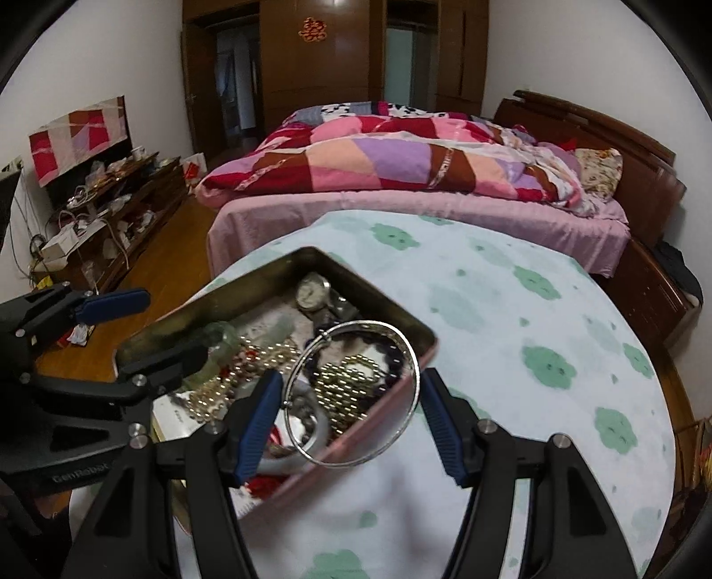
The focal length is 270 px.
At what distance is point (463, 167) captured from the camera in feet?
2.645

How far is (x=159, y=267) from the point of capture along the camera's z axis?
4.247ft

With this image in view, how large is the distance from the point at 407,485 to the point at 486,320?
0.171 meters

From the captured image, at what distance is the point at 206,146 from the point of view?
2.714m

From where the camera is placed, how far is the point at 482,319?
0.245m

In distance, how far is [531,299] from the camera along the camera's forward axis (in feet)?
0.852

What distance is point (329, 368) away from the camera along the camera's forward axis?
7.56 inches

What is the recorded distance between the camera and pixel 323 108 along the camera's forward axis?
1.561 meters

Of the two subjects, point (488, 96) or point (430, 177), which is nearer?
point (430, 177)

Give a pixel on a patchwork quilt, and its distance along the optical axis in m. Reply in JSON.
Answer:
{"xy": [401, 165], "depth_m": 0.776}

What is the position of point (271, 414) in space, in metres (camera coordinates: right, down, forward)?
(-0.030, 0.043, 0.098)

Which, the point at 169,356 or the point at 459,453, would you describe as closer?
the point at 459,453

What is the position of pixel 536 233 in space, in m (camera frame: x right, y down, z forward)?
(0.713, -0.268, 0.825)

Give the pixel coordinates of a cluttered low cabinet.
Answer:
(111, 209)

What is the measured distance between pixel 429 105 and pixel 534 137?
4.946 feet

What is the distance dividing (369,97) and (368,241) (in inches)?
124.22

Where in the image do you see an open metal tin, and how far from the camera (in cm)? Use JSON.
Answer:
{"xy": [378, 296], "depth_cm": 20.9}

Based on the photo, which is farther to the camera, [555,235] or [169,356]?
[555,235]

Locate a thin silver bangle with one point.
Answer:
(416, 379)

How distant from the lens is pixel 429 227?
0.354 meters

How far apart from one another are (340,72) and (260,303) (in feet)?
10.620
